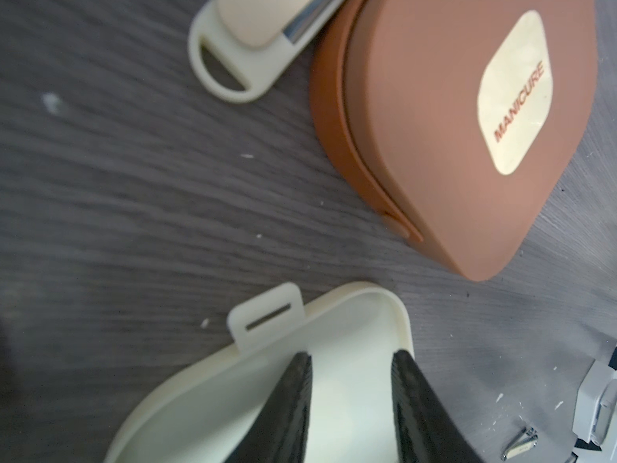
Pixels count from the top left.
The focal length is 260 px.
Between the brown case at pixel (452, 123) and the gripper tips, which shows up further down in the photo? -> In the photo, the gripper tips appear further down.
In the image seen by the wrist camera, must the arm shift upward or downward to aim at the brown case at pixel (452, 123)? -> Go up.
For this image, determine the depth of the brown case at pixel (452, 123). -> I'd say 71 mm.
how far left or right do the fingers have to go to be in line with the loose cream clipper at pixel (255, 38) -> Maybe 20 mm left.
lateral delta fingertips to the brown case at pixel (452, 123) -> Estimate: 29 mm right.
